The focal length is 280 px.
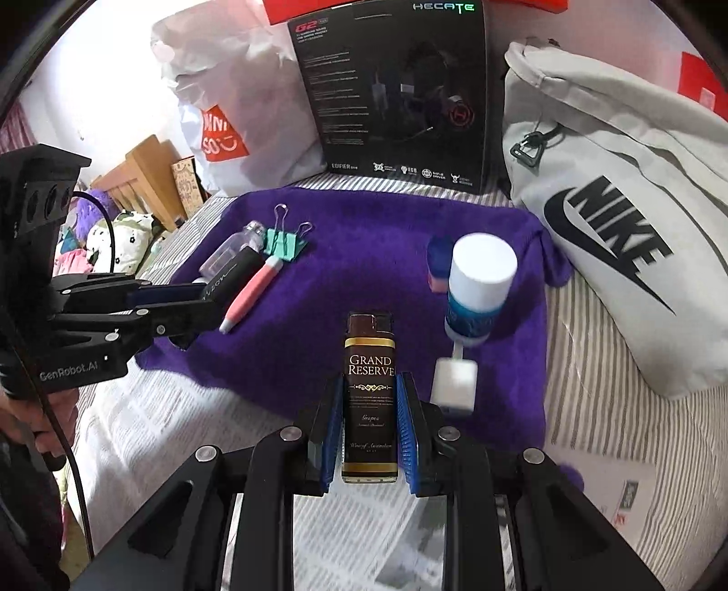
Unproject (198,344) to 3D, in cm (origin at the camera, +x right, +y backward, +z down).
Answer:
(-16.0, -22.6, 3.3)

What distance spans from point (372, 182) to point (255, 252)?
229 millimetres

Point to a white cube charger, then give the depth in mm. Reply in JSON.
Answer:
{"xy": [455, 384], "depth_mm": 149}

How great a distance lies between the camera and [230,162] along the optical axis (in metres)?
0.30

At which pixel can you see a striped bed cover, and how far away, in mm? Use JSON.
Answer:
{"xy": [605, 364], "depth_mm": 160}

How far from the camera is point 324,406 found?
0.306 ft

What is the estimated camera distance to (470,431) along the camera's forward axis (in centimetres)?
15.4

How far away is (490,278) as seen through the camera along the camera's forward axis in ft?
0.42

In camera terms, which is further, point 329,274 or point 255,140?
point 255,140

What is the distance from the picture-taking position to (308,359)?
203 mm

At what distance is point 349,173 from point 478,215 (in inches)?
8.01

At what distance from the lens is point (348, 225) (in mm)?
275

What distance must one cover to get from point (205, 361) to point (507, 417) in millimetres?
237

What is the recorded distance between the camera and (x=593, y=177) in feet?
0.48

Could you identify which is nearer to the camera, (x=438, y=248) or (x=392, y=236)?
(x=438, y=248)

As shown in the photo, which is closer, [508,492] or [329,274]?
[508,492]

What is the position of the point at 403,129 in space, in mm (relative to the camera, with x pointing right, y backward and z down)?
(37, -261, -198)

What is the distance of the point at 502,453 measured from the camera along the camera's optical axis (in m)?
0.07

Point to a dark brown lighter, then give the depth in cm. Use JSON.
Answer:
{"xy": [370, 396], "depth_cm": 11.2}

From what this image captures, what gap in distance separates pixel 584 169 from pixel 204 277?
1.161 ft
